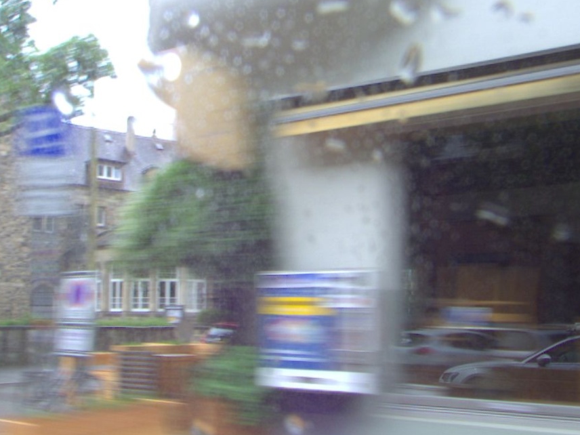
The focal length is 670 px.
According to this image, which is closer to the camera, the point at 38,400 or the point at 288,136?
the point at 288,136

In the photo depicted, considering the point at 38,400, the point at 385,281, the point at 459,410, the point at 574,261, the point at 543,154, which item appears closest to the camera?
the point at 459,410

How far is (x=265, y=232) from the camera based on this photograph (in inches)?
253

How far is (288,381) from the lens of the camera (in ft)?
19.1

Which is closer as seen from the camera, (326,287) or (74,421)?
(326,287)

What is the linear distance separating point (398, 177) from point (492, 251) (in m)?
9.90

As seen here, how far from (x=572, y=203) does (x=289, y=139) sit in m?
6.78

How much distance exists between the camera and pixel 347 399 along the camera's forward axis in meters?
5.72

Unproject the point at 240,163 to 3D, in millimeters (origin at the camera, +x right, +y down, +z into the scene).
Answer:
(-484, -491, 6503)

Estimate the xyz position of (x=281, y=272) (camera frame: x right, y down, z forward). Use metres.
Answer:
(-0.08, 0.49, 6.21)

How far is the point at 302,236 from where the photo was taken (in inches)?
251

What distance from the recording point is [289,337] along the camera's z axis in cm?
588

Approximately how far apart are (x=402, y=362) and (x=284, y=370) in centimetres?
110

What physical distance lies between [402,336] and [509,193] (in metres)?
6.55

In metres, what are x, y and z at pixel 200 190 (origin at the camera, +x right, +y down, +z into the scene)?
(-0.91, -0.26, 6.72)

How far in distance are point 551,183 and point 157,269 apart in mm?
6995

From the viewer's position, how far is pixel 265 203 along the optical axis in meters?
6.36

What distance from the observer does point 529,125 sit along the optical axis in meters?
5.95

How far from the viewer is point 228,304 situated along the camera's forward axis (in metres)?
8.17

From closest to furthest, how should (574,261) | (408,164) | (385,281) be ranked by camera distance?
(385,281) < (408,164) < (574,261)

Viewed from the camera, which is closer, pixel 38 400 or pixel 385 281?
pixel 385 281

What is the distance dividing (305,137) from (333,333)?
188 centimetres

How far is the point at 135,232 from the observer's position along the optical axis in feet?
25.2
